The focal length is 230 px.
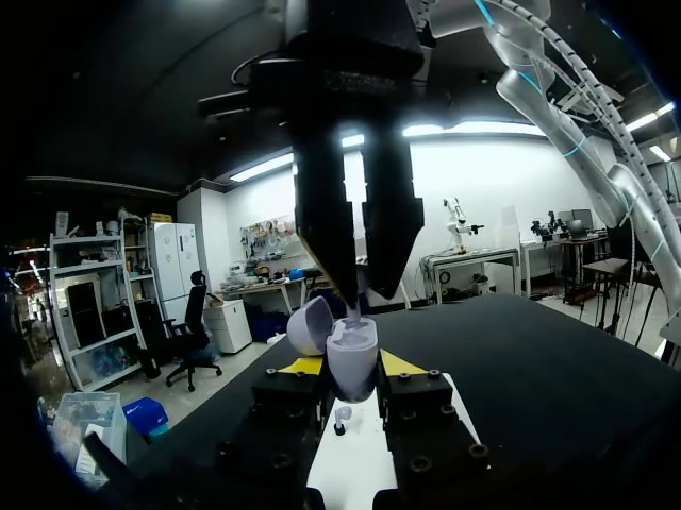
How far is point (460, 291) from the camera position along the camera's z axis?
8.864 ft

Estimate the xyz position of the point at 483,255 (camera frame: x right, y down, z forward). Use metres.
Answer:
(1.319, -0.124, 2.065)

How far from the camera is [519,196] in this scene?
8.534ft

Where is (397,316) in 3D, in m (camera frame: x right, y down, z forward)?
(0.116, 0.138, 0.619)

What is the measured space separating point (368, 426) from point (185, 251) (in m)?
3.569

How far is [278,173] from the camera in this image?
10.958 ft

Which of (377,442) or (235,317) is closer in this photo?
(377,442)

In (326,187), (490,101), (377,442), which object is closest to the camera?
(326,187)

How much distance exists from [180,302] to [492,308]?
3.401 m

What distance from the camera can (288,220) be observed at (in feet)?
10.762

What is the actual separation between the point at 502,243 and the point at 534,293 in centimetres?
91.4

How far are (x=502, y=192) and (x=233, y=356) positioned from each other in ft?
13.898

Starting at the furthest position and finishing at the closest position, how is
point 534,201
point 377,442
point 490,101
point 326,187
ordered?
1. point 534,201
2. point 490,101
3. point 377,442
4. point 326,187

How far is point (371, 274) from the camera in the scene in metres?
0.111

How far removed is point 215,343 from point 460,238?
130.07 inches

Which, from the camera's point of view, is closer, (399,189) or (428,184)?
(399,189)

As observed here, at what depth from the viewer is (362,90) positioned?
74 millimetres

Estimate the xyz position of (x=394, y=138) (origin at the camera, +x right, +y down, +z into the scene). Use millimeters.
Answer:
(19, -64, 97)

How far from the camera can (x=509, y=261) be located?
6.863 feet

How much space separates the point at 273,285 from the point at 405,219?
284.6 centimetres

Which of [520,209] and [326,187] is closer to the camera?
[326,187]

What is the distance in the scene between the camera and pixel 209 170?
2.982m

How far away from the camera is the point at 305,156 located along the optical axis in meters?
0.084
